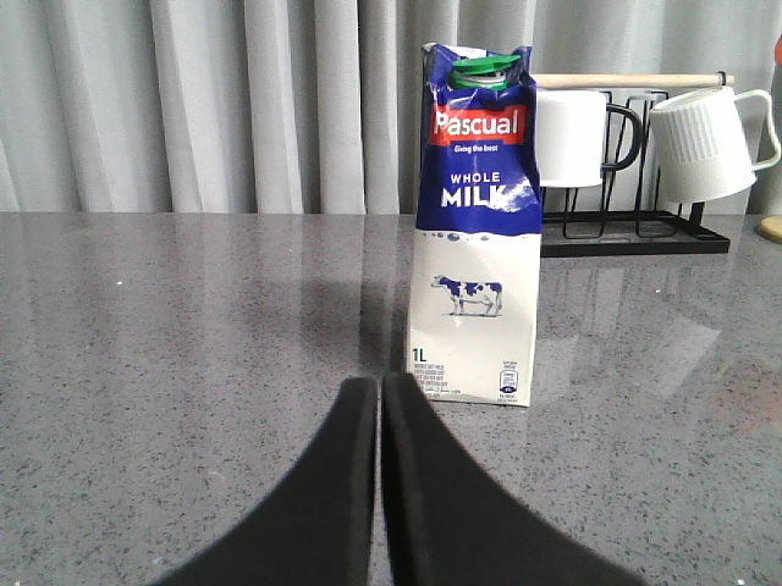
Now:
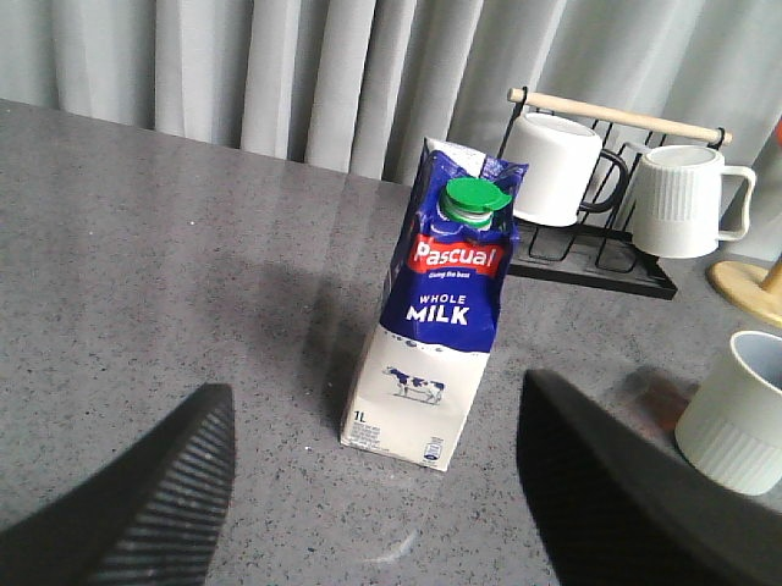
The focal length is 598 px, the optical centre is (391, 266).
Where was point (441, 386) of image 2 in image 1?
[498, 287]
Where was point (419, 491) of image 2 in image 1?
[504, 425]
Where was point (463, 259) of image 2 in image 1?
[487, 129]
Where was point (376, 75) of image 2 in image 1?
[374, 111]
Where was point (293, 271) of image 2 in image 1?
[326, 282]
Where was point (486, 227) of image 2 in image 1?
[503, 87]
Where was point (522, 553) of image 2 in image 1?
[640, 462]
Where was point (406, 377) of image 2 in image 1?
[457, 285]
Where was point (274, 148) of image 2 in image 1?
[290, 205]
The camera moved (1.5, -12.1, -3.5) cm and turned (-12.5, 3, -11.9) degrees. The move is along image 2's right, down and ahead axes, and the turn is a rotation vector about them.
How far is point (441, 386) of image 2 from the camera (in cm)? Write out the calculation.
In image 1: (498, 287)
Lens distortion: small
Corrected for the turn = (498, 287) rotated by (12.5, -3, 11.9) degrees = (474, 175)
Disparity in y = 175 - 386 = -211 px
Pixels from centre = 175 - 266 = -91 px
Depth = (focal length * move down - pixels from centre * move ahead) / disparity = (598 * (-12.1) - (-91) * (-3.5)) / (-211) = (-7235.8 - 318.5) / (-211) = -7554.3 / (-211) = 35.8 cm
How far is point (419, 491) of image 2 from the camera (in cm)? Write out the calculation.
In image 1: (504, 425)
Lens distortion: small
Corrected for the turn = (504, 425) rotated by (12.5, -3, 11.9) degrees = (448, 307)
Disparity in y = 307 - 491 = -184 px
Pixels from centre = 307 - 266 = 41 px
Depth = (focal length * move down - pixels from centre * move ahead) / disparity = (598 * (-12.1) - 41 * (-3.5)) / (-184) = (-7235.8 - (-143.5)) / (-184) = -7092.3 / (-184) = 38.5 cm
